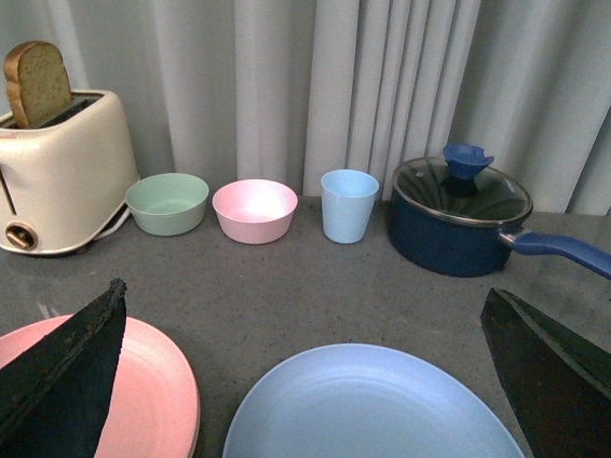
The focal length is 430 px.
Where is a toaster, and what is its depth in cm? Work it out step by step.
Position in the image: (53, 182)
Edges: (42, 126), (82, 245)
Span in pixels = √((82 − 42)² + (245 − 126)²) = 126 px
Actual span ≈ 15.3 cm
Distance = focal length × actual span / span in pixels = 430 × 15.3 / 126 = 52.2 cm
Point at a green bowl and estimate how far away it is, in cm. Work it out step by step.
Position in the image: (165, 203)
Edges: (127, 204), (205, 204)
Span in pixels = 205 − 127 = 78 px
Actual span ≈ 10.9 cm
Distance = focal length × actual span / span in pixels = 430 × 10.9 / 78 = 60.1 cm
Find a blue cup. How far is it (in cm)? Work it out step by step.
Position in the image: (341, 209)
Edges: (349, 170), (349, 243)
Span in pixels = 243 − 170 = 73 px
Actual span ≈ 10.1 cm
Distance = focal length × actual span / span in pixels = 430 × 10.1 / 73 = 59.5 cm
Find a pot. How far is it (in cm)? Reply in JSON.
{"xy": [458, 212], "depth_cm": 49.0}
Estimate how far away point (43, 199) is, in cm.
49.2
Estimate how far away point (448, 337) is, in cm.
44.1
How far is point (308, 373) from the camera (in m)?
0.39
